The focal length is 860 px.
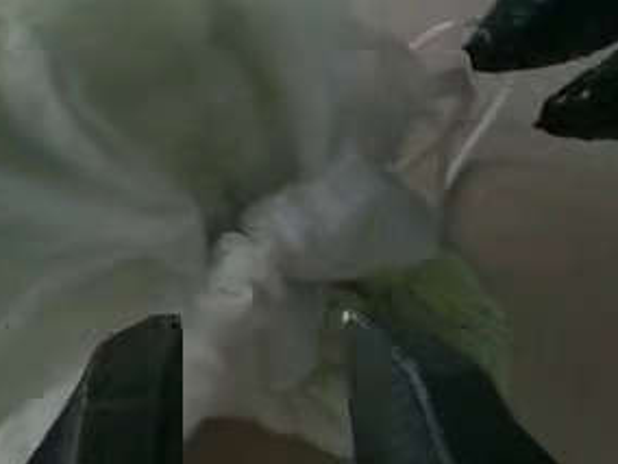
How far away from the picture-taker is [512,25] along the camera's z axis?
0.204 m

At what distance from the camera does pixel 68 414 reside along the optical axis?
0.237 ft

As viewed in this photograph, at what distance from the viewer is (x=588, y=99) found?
0.181 m

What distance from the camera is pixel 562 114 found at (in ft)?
0.614

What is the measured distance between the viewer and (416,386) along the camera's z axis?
0.256 ft

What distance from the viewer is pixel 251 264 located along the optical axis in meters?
0.116

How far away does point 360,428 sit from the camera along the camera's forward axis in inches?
3.41

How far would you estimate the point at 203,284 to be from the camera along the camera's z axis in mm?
114
